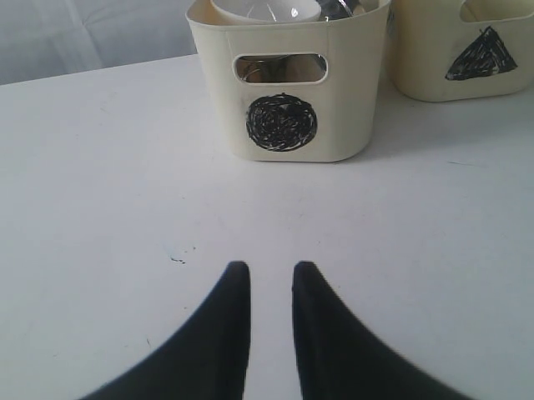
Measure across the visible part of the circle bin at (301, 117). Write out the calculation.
Actual span: about 16.0 cm
Edge pixels: (206, 80), (378, 80)
Span in the image = 378 - 206 = 172 px
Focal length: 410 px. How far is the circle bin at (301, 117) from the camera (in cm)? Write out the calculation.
Depth = focal length * actual span / span in the image = 410 * 16.0 / 172 = 38.1 cm
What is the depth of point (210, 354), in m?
0.072
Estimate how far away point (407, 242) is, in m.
0.342
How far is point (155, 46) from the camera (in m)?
0.747
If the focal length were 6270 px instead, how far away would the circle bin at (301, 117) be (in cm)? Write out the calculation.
Depth = focal length * actual span / span in the image = 6270 * 16.0 / 172 = 583.3 cm
